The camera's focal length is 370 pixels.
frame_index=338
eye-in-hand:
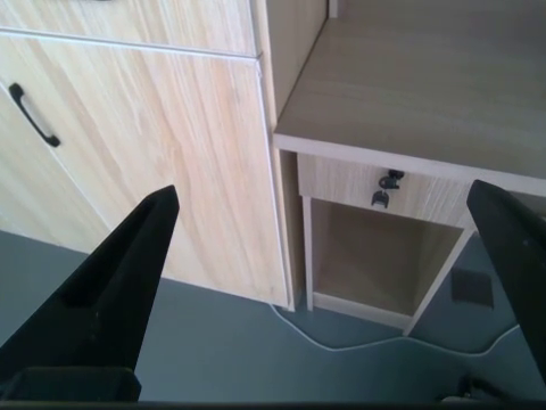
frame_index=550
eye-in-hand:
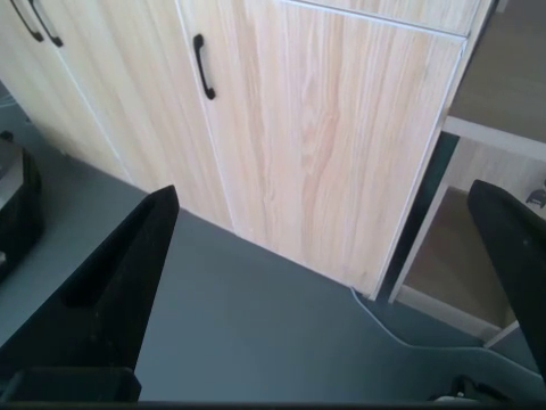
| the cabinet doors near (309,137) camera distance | 67.8 cm. |
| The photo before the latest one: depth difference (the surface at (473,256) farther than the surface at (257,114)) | 62.1 cm. |
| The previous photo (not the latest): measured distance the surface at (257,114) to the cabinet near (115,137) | 26.9 cm. |
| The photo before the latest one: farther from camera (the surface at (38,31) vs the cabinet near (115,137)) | The cabinet near (115,137). |
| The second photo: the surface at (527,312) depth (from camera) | 10.1 cm. |
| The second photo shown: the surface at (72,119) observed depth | 111.9 cm. |
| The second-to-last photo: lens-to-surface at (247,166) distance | 59.0 cm. |
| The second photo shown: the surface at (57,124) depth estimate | 120.8 cm. |
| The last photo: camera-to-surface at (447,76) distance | 48.0 cm. |
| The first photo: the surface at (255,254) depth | 80.4 cm. |
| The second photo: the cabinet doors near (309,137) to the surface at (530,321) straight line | 59.8 cm. |
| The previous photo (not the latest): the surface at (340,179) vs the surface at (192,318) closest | The surface at (340,179). |
